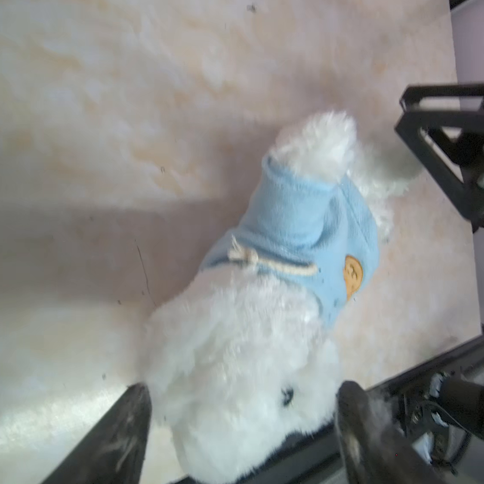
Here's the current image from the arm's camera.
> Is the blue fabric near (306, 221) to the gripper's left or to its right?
Right
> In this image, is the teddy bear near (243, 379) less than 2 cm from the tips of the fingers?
No
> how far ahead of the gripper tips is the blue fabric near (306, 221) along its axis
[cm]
10.2 cm
